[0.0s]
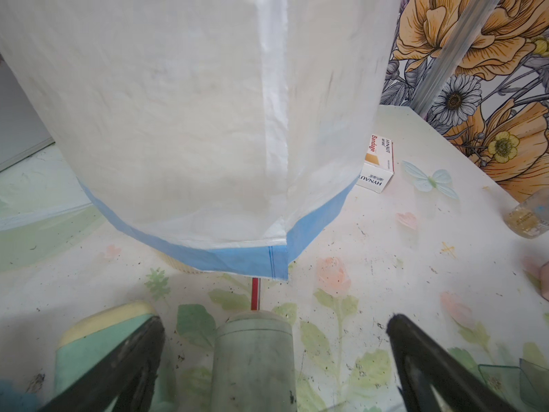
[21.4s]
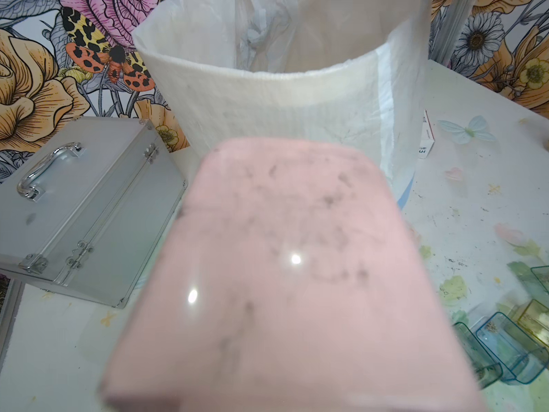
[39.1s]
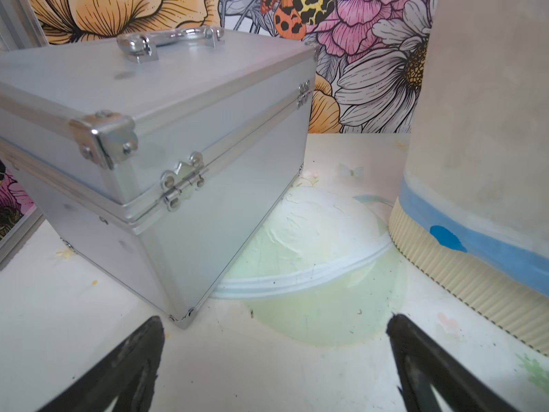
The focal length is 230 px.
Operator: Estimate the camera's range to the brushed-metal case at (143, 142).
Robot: 0.104 metres.
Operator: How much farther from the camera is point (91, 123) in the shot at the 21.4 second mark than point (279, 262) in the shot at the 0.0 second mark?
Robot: 0.257 metres.
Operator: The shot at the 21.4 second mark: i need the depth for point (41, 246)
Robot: 0.271 metres.
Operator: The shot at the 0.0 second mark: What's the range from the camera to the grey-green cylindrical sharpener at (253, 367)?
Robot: 0.145 metres.
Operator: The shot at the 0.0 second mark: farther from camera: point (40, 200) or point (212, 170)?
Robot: Point (40, 200).
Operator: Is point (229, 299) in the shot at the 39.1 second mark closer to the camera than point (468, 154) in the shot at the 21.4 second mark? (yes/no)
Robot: Yes.
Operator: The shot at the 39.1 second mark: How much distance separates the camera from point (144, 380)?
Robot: 0.083 metres.
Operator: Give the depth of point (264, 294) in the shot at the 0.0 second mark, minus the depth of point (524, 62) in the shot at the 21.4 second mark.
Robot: -0.279 metres.
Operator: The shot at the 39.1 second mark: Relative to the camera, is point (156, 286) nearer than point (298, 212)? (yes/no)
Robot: Yes.
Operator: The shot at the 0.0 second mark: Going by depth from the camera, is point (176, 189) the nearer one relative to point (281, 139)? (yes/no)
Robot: No.
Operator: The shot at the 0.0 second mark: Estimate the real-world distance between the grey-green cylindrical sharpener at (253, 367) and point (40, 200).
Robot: 0.330 metres.
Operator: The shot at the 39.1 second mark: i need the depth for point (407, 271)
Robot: 0.239 metres.
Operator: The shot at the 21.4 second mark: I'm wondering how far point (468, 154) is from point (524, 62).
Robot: 0.314 metres.
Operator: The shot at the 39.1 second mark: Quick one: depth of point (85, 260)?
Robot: 0.235 metres.
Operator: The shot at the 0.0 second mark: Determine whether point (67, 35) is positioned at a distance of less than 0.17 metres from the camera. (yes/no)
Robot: Yes.
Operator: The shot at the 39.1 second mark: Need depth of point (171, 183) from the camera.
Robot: 0.125 metres.
